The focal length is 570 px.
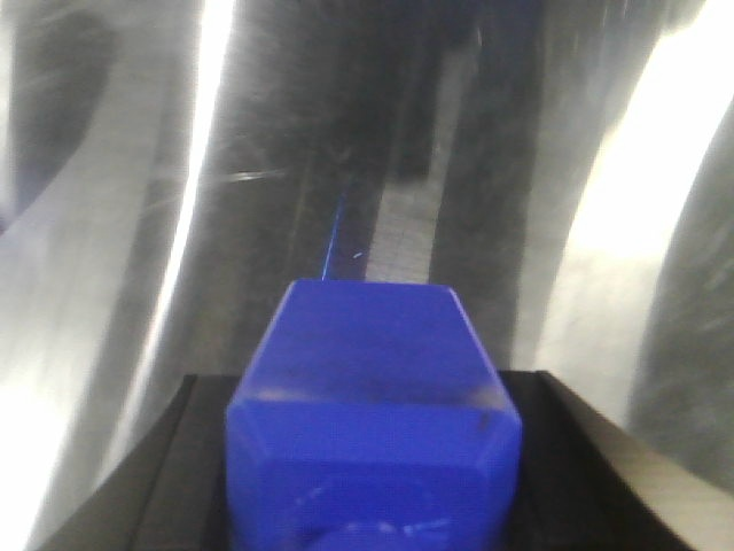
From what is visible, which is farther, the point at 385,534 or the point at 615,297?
the point at 615,297

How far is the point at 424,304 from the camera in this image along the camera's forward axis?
0.117 m

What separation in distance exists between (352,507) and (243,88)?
18.6 centimetres

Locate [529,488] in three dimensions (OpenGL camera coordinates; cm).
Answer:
(2.3, -3.3, -8.0)

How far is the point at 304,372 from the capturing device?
8.5 cm

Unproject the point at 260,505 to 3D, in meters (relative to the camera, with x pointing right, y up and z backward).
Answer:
(-0.013, -0.031, -0.072)

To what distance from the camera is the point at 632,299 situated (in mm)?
231

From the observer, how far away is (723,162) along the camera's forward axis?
0.749 feet

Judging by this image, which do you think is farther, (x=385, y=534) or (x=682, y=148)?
(x=682, y=148)

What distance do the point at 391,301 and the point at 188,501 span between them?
0.190ft

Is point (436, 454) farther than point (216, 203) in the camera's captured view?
No

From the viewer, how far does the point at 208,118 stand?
224mm

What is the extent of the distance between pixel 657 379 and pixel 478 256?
0.294 feet

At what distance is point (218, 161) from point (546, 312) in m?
0.145

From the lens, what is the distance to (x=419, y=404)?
0.076m

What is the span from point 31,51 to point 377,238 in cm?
15.1

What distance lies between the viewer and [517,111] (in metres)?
0.227

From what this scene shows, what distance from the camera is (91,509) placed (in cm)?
7.3

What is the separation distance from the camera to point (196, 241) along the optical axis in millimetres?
226

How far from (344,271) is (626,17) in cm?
15.0

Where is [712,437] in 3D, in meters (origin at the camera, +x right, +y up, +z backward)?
(0.143, -0.075, -0.235)
